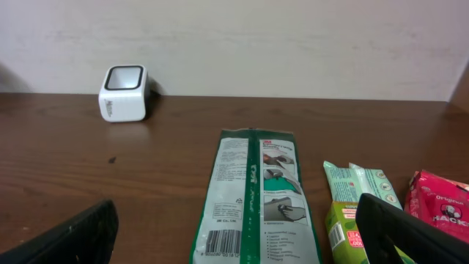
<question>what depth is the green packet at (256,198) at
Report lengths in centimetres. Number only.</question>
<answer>29.9</answer>
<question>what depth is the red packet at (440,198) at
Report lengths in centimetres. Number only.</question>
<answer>27.8</answer>
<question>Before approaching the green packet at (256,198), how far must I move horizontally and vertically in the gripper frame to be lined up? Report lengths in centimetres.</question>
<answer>right 2.9, then down 13.0</answer>
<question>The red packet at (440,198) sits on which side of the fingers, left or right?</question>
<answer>right</answer>
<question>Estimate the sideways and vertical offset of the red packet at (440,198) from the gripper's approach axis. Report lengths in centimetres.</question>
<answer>right 24.5, then down 11.7</answer>
